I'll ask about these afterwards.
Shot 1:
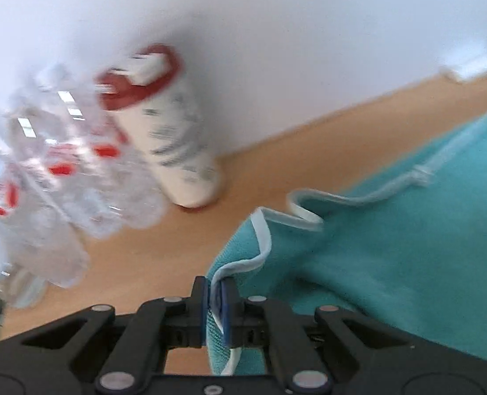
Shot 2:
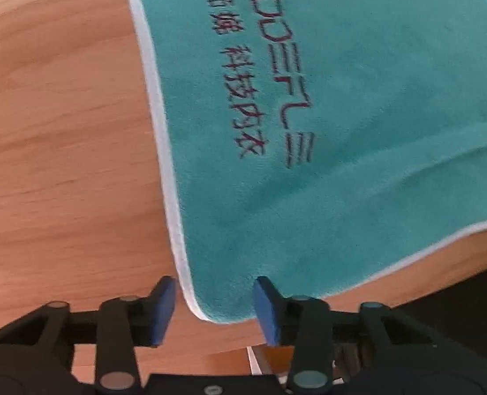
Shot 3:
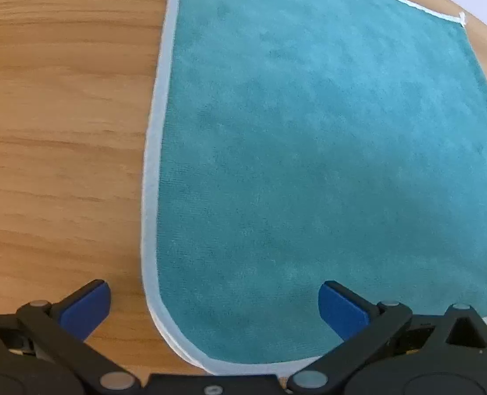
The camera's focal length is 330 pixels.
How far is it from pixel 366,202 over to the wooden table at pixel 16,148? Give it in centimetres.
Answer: 18.4 cm
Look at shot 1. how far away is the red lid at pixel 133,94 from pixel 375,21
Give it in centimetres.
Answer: 31.9 cm
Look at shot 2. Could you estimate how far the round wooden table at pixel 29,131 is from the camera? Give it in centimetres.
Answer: 15.5 cm
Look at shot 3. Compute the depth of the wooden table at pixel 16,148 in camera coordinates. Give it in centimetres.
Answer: 13.4 cm
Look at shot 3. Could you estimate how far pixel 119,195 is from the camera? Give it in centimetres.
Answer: 14.2 cm
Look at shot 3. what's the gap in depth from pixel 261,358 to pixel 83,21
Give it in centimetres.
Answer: 3.5 cm
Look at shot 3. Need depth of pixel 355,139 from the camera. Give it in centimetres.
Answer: 18.4 cm
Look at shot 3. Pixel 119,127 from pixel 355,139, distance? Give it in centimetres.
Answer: 13.0 cm
